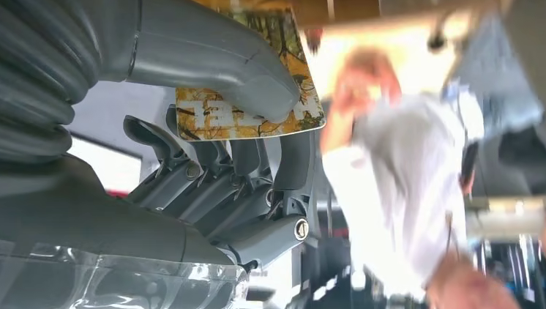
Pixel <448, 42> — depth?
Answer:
Around 422 millimeters
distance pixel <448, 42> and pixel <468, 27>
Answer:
Around 33 millimeters
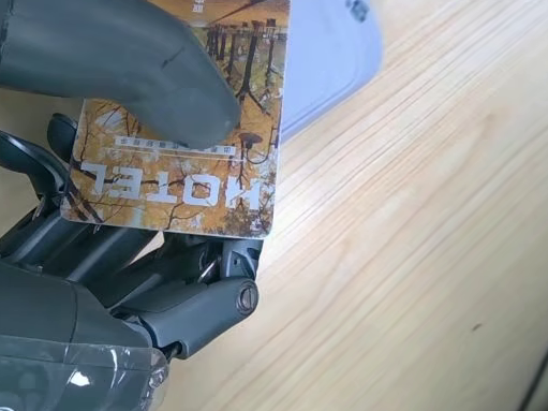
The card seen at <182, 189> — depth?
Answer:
Around 120 millimeters
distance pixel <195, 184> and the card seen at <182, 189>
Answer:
Around 4 millimeters
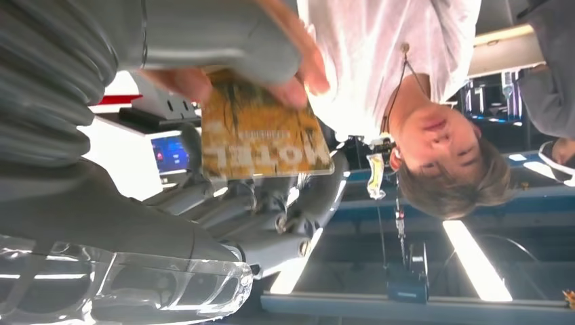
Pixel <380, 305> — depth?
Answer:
Around 1936 millimeters
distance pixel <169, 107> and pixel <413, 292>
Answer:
Around 1694 millimeters
